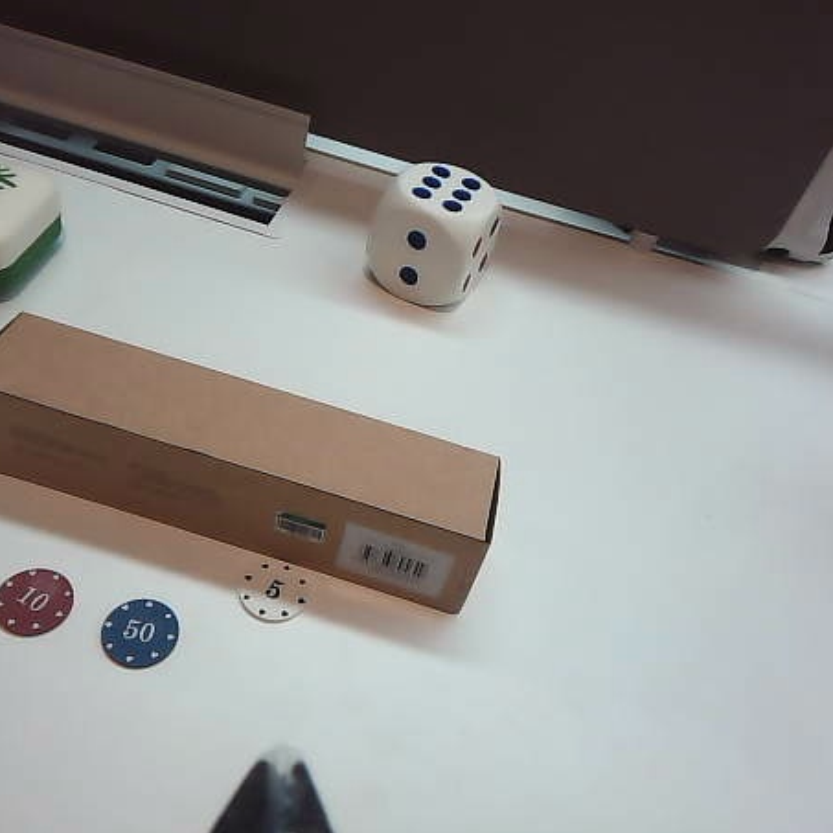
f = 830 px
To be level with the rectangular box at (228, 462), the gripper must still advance 30.0 centimetres.
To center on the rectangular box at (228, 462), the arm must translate left.
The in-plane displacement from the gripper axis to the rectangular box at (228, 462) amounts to 6.5 centimetres to the left and 15.6 centimetres down.
